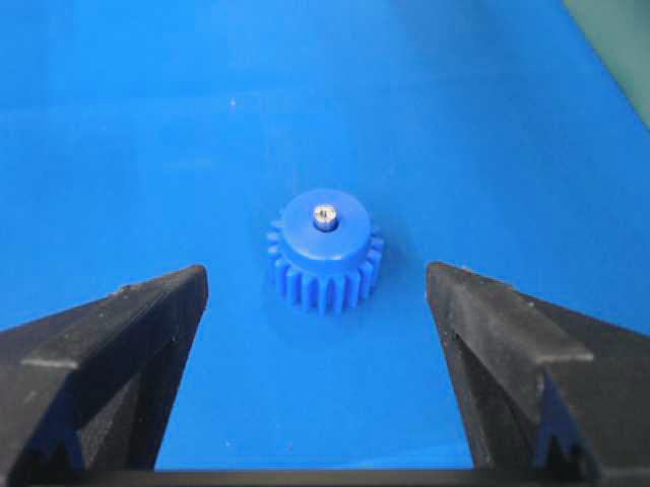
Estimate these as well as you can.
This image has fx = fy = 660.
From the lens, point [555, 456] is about 9 cm away.
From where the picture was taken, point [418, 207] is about 42 cm away.
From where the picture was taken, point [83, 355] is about 9 cm away.
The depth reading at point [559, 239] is 41 cm.
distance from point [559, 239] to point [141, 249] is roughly 25 cm
